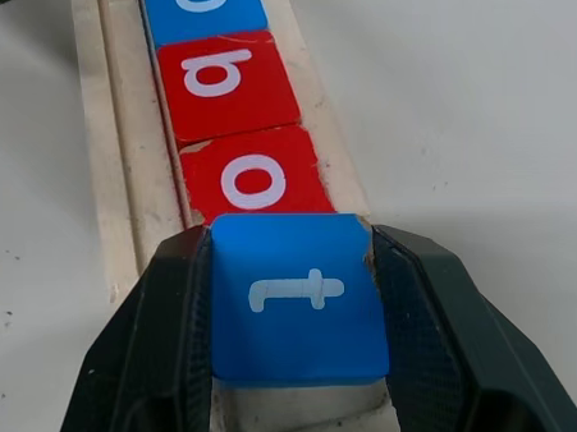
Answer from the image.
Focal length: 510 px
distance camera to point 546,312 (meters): 0.115
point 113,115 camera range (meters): 0.118
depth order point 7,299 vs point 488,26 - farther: point 488,26
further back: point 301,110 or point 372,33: point 372,33
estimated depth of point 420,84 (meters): 0.138
